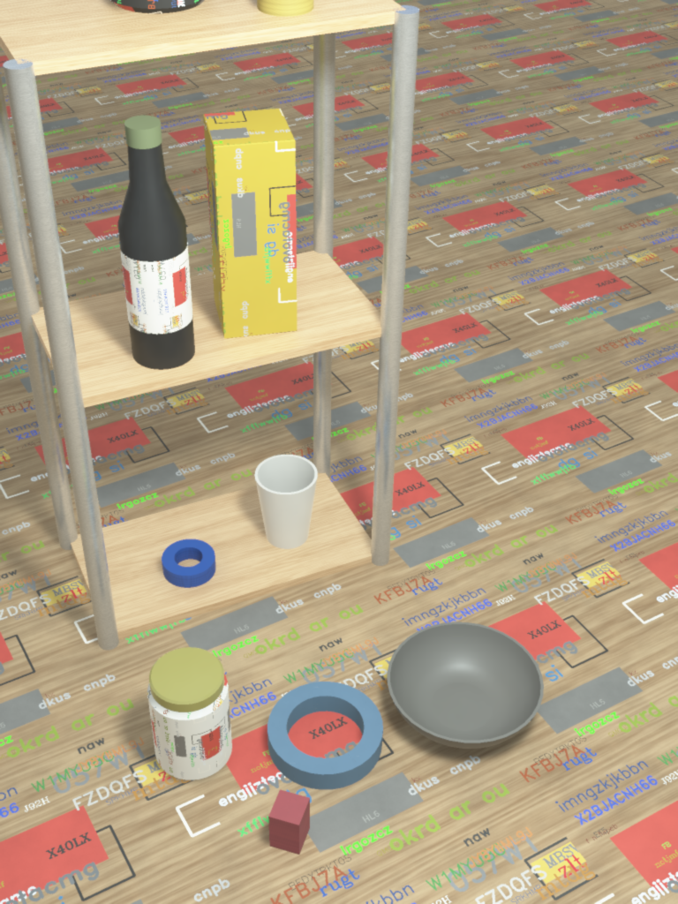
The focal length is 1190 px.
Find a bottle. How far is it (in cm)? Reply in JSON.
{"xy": [154, 255], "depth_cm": 104.7}
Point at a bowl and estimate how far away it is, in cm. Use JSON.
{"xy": [464, 684], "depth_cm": 123.7}
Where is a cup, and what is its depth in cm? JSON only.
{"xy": [286, 508], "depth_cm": 133.4}
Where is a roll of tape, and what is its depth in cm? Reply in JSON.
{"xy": [320, 767], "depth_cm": 113.0}
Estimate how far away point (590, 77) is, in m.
2.56
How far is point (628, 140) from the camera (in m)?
2.31
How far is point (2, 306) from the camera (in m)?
1.81
